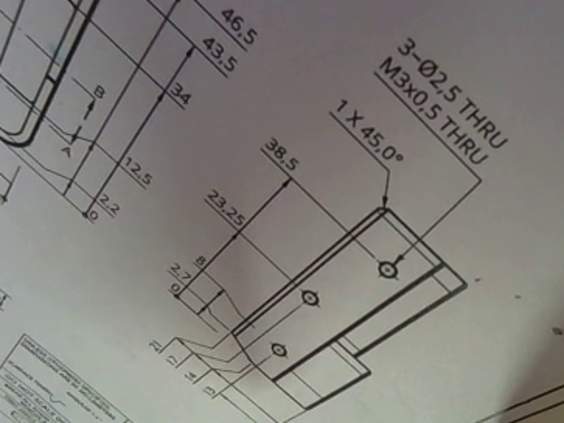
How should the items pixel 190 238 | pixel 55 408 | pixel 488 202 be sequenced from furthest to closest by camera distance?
pixel 55 408
pixel 190 238
pixel 488 202

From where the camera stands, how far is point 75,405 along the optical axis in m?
0.136

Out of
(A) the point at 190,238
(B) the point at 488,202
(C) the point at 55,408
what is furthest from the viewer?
(C) the point at 55,408

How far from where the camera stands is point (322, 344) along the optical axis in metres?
0.093

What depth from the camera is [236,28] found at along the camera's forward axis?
0.072m

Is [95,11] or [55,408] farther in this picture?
[55,408]

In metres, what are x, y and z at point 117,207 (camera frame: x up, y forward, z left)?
(0.001, 0.098, 0.025)

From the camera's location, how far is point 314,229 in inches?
3.22

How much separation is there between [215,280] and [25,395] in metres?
0.075

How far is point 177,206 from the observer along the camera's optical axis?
0.092m

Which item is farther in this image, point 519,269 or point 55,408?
point 55,408

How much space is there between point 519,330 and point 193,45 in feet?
0.178

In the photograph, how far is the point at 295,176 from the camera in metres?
0.079

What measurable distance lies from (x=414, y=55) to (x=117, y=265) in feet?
0.212

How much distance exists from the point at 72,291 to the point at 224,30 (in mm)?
64

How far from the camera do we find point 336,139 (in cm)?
7.3

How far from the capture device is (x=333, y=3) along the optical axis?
0.212ft

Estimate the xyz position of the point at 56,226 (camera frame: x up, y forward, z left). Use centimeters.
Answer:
(-0.3, 10.8, 3.7)

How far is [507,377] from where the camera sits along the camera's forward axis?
0.079 metres

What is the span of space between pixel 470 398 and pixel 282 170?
0.043 m

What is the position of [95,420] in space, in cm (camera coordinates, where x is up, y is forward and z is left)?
(-4.6, 13.6, 4.0)

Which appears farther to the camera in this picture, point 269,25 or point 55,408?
point 55,408
